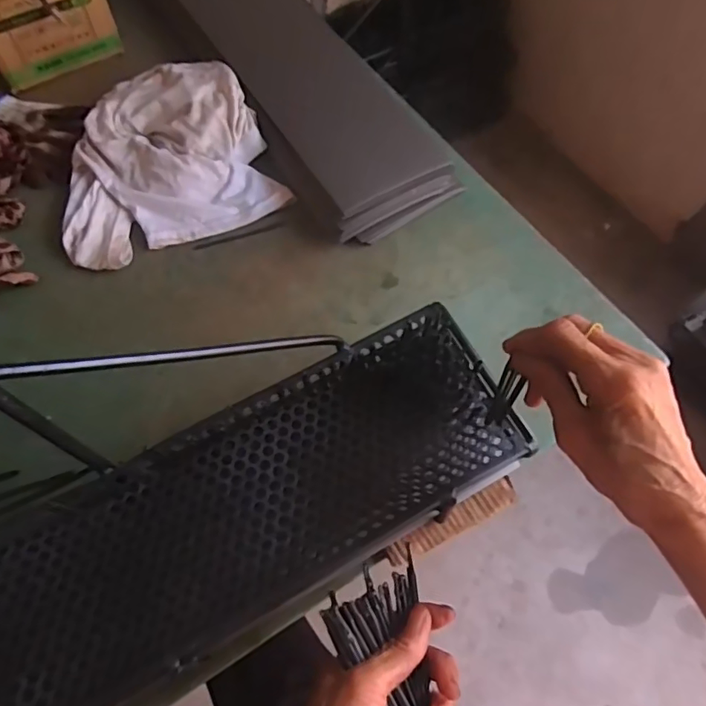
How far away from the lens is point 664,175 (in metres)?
1.335

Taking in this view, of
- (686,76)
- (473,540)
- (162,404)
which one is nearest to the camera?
(162,404)

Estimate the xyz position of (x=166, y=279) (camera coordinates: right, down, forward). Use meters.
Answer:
(-0.205, -0.081, 0.607)

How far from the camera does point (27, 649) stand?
0.377 metres

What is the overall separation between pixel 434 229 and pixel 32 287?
1.451 ft

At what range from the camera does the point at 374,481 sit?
1.394ft

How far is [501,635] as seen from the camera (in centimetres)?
97.5

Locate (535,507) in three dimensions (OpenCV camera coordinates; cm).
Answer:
(35.6, 30.2, 107.6)

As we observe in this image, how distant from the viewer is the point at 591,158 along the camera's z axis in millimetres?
1525

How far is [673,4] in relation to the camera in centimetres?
112.5

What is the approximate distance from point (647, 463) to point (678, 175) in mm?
1269

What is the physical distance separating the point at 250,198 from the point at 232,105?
11.4 centimetres

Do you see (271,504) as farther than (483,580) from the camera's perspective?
No

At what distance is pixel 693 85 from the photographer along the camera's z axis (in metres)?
1.168

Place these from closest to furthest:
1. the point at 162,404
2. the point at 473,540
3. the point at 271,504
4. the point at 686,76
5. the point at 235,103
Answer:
the point at 271,504, the point at 162,404, the point at 235,103, the point at 473,540, the point at 686,76

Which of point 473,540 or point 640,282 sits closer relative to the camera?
point 473,540

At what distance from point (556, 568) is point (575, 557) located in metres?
0.042

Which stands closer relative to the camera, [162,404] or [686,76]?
[162,404]

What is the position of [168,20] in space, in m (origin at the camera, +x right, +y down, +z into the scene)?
(-0.261, -0.470, 0.779)

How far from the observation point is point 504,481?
1.591 ft

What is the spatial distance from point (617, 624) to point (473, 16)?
1.291 meters

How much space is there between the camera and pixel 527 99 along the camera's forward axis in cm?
159.9

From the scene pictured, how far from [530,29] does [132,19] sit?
44.19 inches
